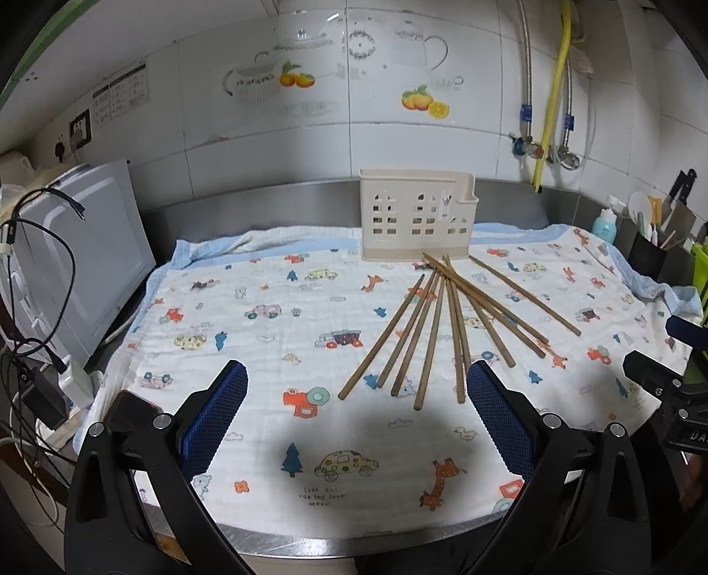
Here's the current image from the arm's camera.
1. Quick one: the spot at pixel x=445, y=234 or the spot at pixel x=321, y=208, which is farther out from the camera?
spot at pixel x=321, y=208
2. For this image, determine the depth of the spot at pixel x=418, y=507. Report lengths in centimeters.
15.4
3. distance the spot at pixel x=418, y=507 and the spot at pixel x=194, y=289
Report lengths in centimeters.
43.3
4. How far back from the lens is the spot at pixel x=385, y=380, in centimeters?
26.2
5. Which has the larger depth value, the spot at pixel x=242, y=440 or the spot at pixel x=194, y=289?
spot at pixel x=194, y=289
6. What's the straight distance from the spot at pixel x=385, y=380 over to the spot at pixel x=242, y=440, in centimeters?
15.2
7. What is the distance between the camera and the spot at pixel x=536, y=366, in centimeters?
25.7
8. What distance separates the spot at pixel x=445, y=234 from the spot at pixel x=321, y=208, in centimeters?
23.5
